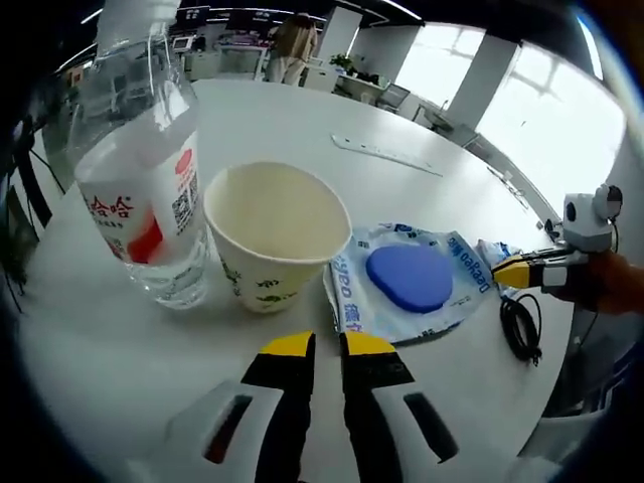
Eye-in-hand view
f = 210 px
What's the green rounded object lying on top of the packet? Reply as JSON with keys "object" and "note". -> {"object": "smooth rounded flat piece", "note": "it's blue, not green"}
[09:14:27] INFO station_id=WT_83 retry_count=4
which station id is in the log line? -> The station id is WT_83.
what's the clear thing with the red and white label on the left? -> a plastic bottle
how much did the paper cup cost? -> Can't tell the cup's price from a photo.
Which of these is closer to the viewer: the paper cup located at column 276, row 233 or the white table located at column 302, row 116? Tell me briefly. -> Should be the paper cup.
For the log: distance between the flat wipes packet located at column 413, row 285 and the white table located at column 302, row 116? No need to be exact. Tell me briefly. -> Around 17 in.
